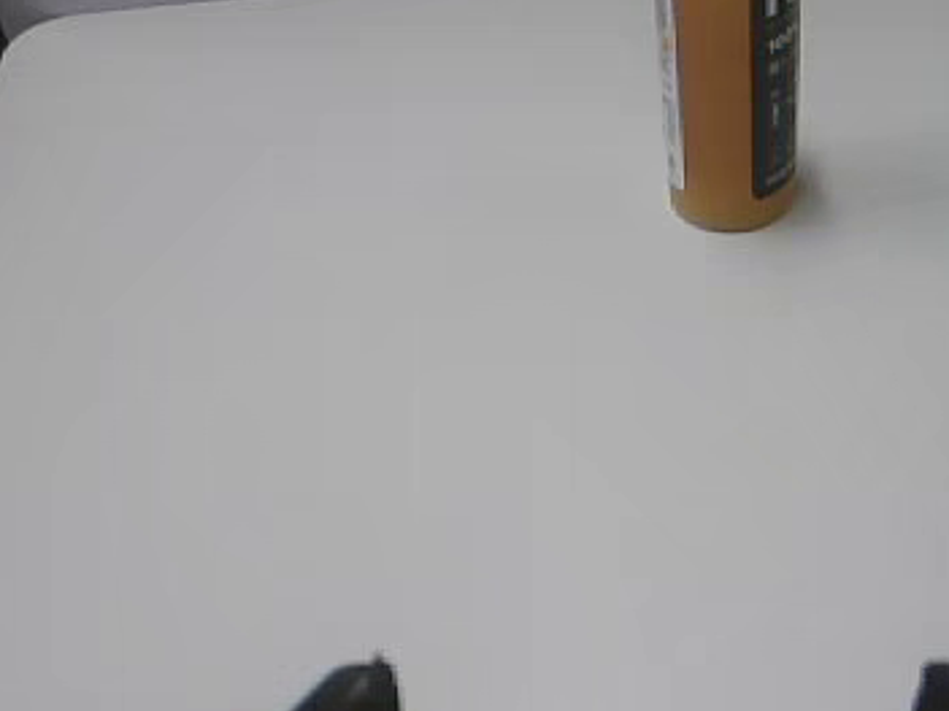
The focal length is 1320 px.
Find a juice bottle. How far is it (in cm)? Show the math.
Position in the image: (728, 33)
Endpoints: (655, 16), (798, 16)
Size in the image = 798 - 655 = 143 px
Physical size ~ 4.6 cm
Distance = focal length * physical size / size in the image = 1320 * 4.6 / 143 = 42.5 cm
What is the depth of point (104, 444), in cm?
42.1
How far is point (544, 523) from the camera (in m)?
0.392
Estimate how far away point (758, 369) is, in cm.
43.2
